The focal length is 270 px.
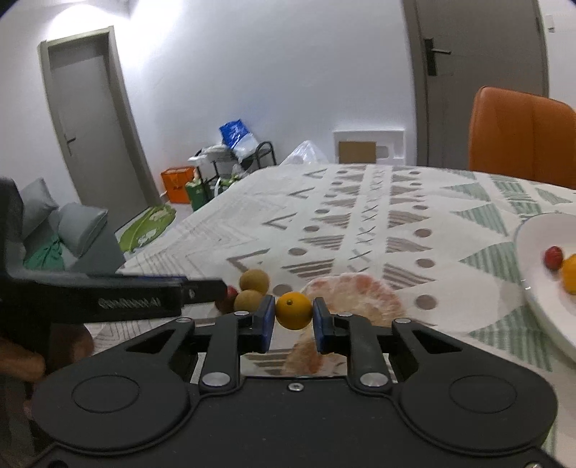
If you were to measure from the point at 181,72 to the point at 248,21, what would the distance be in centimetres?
77.6

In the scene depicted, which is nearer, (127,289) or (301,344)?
(127,289)

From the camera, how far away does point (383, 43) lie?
3.900 feet

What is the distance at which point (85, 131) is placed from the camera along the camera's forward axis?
175.9cm

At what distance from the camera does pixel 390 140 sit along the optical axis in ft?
4.908

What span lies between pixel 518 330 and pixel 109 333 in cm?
37.0

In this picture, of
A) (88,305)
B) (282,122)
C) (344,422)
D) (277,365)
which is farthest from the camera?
(282,122)

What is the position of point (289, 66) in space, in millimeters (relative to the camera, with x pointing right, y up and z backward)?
(-42, 1113, -1492)

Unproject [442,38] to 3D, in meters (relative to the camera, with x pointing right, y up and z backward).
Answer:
(0.813, 1.107, -1.015)

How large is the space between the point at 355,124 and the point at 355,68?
1.194 ft

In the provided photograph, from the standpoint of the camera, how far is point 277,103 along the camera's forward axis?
66.23 inches

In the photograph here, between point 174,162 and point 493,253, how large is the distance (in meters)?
2.696

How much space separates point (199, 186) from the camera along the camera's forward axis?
211.8cm

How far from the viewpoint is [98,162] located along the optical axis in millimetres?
1960

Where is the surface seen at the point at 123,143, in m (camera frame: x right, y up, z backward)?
(-1.738, 0.946, -2.178)

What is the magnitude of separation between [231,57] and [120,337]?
1989mm

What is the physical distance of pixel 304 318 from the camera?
0.126 m

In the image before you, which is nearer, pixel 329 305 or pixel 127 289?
pixel 127 289

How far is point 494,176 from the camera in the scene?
36.4 cm

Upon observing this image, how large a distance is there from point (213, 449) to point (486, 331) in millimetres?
201

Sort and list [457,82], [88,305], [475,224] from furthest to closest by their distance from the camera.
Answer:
[457,82]
[475,224]
[88,305]

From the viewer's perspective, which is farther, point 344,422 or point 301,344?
point 301,344

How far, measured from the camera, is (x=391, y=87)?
133.2 cm
